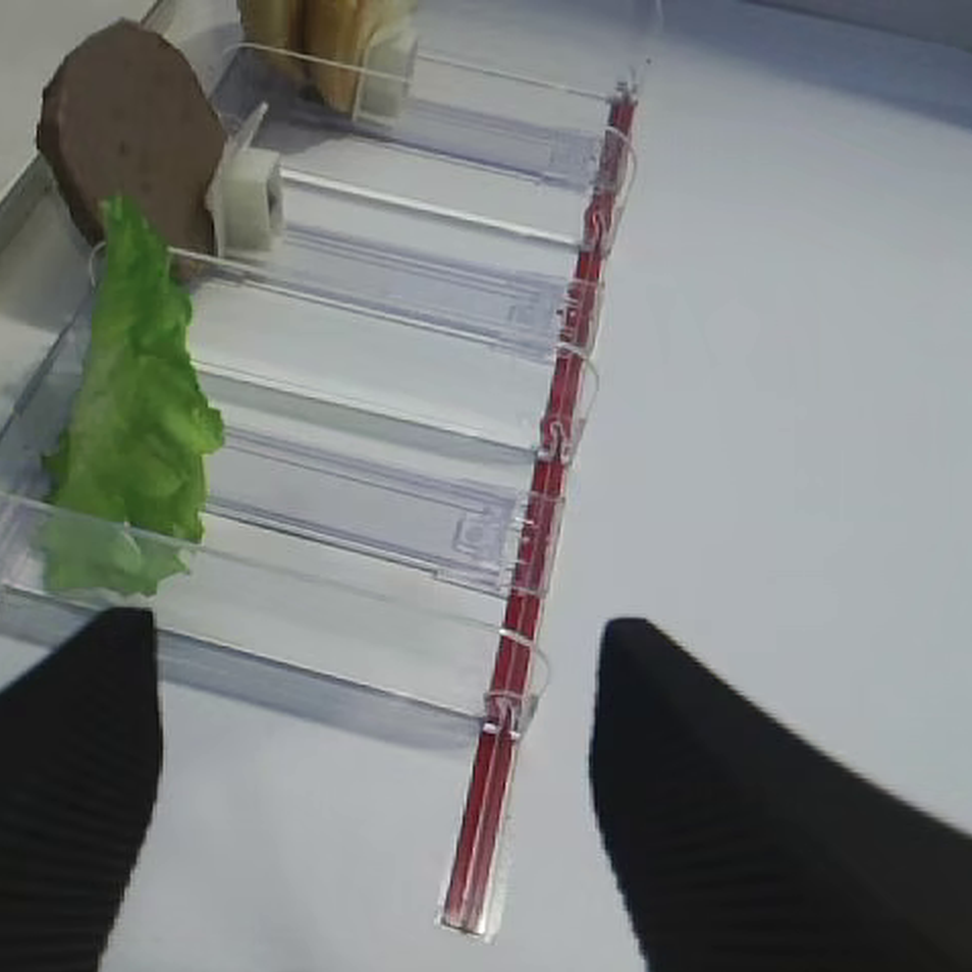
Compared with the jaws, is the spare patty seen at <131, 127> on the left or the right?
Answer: The answer is left.
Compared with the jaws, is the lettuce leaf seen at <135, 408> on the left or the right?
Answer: The answer is left.
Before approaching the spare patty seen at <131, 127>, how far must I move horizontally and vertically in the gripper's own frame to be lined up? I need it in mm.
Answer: You'd move 89 mm left and 47 mm up.
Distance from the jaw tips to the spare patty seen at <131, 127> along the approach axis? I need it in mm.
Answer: 266 mm along the approach axis.
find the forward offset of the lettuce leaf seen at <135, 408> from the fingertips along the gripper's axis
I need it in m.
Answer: Still 0.151 m.
